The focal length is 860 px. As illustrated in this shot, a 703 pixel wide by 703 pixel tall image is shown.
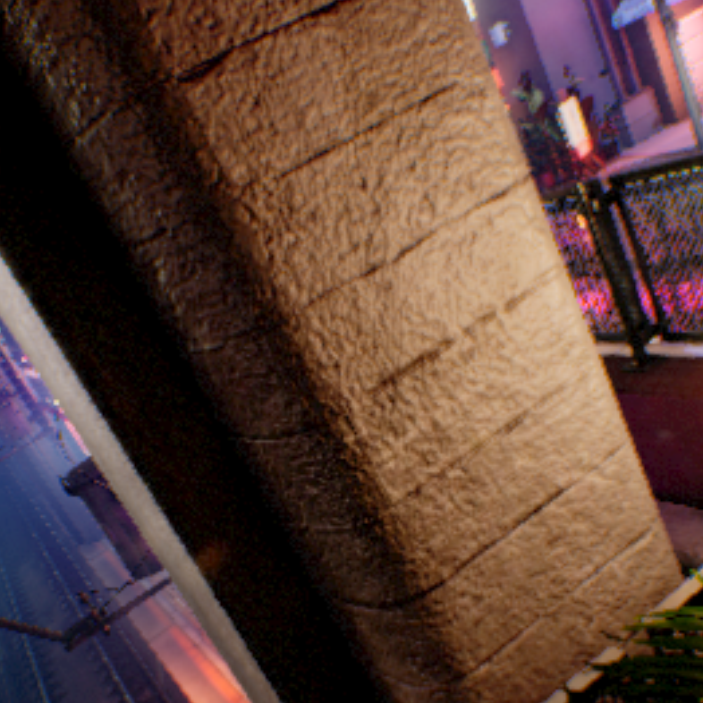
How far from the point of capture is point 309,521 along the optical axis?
3.28m

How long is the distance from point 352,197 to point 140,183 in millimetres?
702

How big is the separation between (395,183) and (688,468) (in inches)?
133

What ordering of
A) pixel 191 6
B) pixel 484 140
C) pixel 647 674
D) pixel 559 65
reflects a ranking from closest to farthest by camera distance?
pixel 647 674 → pixel 191 6 → pixel 484 140 → pixel 559 65

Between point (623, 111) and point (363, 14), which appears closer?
point (363, 14)

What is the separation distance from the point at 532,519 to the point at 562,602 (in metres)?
0.41

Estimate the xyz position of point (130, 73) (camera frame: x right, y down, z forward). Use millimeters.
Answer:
(-666, -806, 2781)

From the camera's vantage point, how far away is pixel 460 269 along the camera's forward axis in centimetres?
325

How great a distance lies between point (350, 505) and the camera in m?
3.11

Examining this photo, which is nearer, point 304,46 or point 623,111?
point 304,46

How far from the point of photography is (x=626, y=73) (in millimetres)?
20979

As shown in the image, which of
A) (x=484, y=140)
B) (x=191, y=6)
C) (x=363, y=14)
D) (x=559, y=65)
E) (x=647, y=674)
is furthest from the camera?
(x=559, y=65)

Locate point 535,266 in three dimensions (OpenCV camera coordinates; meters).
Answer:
(0.71, -0.30, 3.40)

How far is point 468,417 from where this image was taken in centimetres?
327

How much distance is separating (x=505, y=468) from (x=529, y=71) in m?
18.9

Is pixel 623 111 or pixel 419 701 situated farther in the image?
pixel 623 111

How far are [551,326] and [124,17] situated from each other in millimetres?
1836

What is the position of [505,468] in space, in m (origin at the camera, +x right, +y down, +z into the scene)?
(0.61, 0.48, 3.35)

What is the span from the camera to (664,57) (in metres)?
20.9

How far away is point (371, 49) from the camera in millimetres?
3096

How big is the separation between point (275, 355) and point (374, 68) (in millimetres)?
1022

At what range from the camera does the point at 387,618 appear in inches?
129

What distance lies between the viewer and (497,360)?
3329mm
